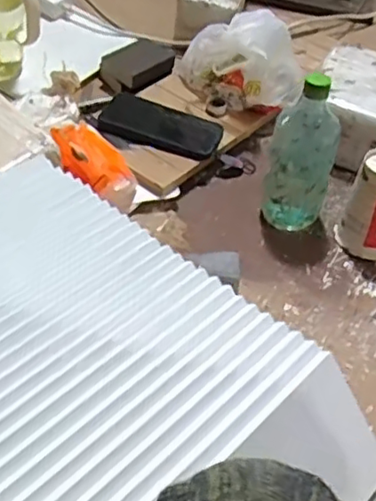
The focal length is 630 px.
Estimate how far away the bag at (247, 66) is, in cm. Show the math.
Opposite edges: (176, 69), (301, 69)
True size: about 19.3 cm
Apparent size = 301 - 176 = 125 px
Depth = focal length * true size / apparent size = 630 * 19.3 / 125 = 97.3 cm
